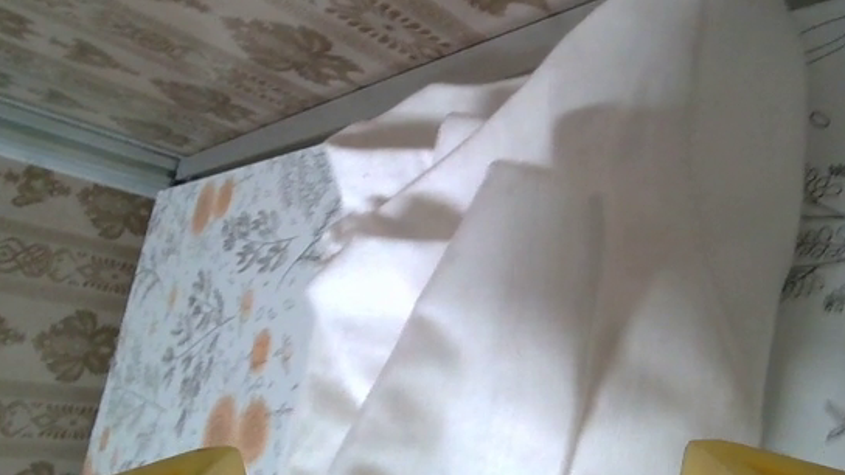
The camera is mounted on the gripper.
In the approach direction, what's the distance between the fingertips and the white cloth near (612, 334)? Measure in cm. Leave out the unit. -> 2.5
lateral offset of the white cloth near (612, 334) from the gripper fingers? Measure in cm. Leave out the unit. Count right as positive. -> +2.8
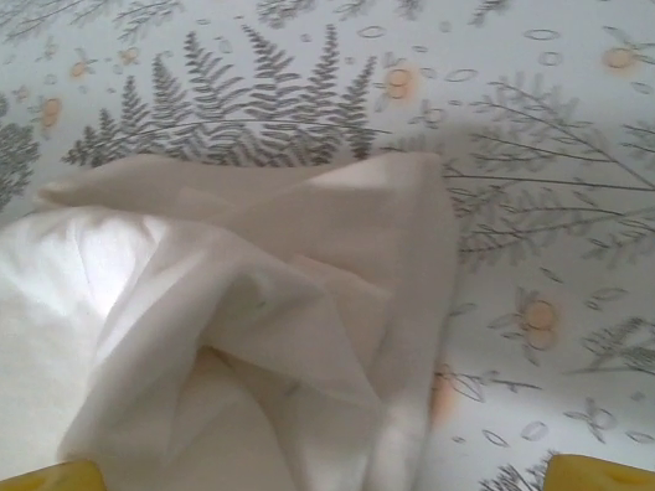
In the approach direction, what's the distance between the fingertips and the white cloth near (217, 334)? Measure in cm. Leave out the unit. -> 4.4
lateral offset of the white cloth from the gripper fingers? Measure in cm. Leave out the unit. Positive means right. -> -2.8
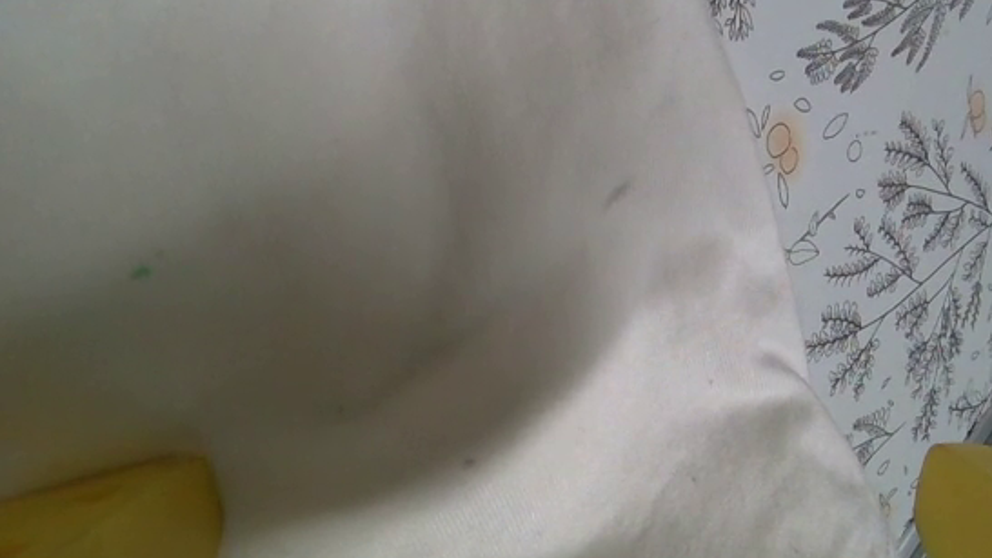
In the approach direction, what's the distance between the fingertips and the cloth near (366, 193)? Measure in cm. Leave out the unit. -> 2.6
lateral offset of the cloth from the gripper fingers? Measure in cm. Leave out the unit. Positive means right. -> -2.9
